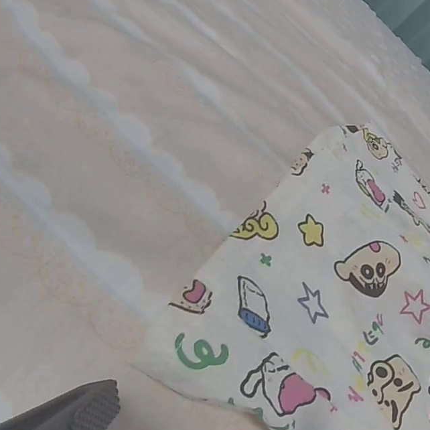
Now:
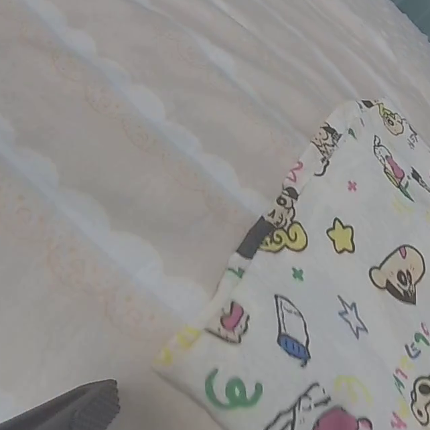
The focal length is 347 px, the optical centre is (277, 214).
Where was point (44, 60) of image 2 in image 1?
[41, 89]
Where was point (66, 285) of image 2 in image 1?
[54, 297]
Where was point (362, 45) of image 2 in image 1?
[351, 70]
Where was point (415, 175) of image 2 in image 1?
[397, 198]
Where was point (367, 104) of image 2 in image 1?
[351, 129]
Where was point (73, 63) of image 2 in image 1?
[67, 93]
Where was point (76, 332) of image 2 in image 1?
[61, 339]
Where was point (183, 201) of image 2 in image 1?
[165, 223]
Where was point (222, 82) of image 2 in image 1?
[207, 109]
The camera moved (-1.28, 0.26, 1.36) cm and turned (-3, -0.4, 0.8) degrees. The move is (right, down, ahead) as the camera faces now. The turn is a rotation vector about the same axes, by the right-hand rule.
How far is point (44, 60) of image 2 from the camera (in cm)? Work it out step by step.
Match in image 1: (41, 89)
Lens distortion: too large to triangulate
Depth ≈ 15.3 cm
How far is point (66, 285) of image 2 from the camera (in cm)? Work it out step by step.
Match in image 1: (54, 297)
Lens distortion: too large to triangulate
Depth ≈ 11.6 cm
